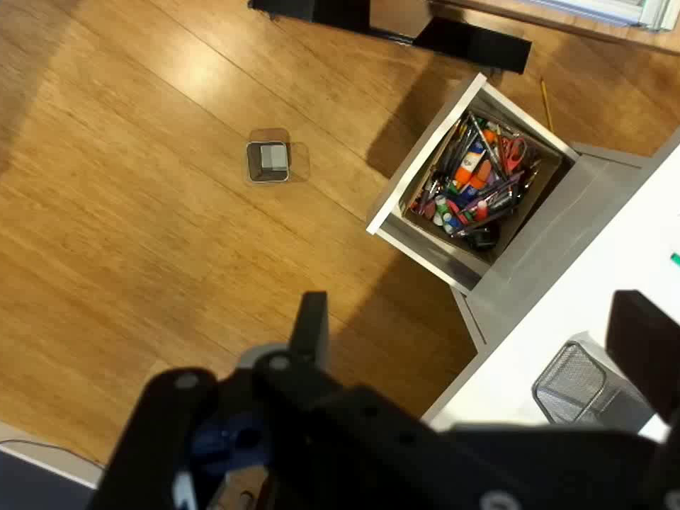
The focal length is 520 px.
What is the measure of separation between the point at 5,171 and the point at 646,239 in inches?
59.69

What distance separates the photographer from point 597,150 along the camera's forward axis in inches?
33.12

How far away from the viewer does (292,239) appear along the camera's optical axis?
4.785 feet

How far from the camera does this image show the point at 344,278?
58.27 inches

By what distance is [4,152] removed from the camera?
1.42 metres

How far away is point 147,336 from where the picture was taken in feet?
5.12

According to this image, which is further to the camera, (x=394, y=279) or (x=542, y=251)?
(x=394, y=279)

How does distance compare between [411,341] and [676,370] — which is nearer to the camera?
[676,370]

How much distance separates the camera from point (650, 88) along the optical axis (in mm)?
1252

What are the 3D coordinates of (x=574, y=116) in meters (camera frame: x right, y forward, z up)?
(0.591, 1.285, 0.350)

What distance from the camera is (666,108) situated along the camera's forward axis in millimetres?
1263

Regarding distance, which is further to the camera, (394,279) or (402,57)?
(394,279)

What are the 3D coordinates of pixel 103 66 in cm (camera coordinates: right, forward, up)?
(-59.2, 134.5, 47.5)

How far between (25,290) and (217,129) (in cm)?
73.2

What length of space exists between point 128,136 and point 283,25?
495 mm

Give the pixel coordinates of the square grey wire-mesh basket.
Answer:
(568,387)

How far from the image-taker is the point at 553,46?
4.077ft

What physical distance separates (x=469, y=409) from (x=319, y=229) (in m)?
0.81
